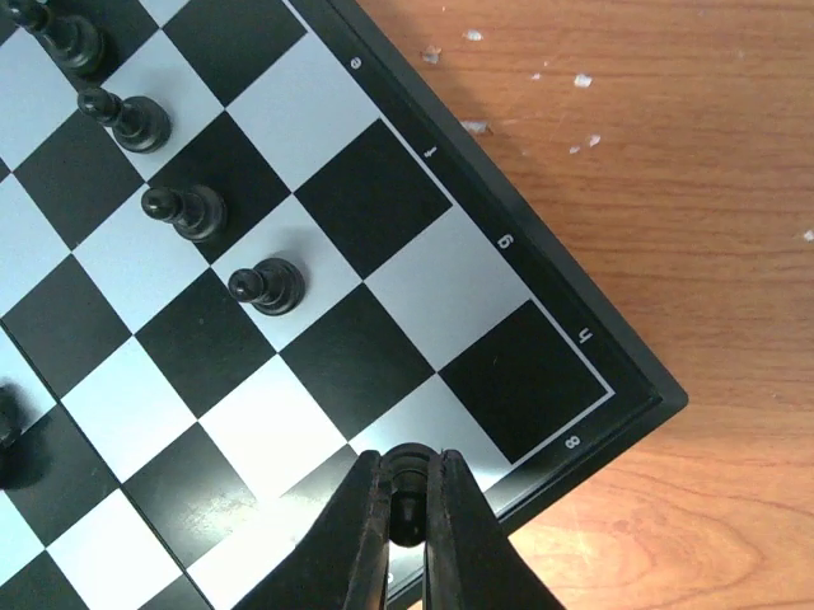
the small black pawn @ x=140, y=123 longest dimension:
0.022 m
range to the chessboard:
0.143 m
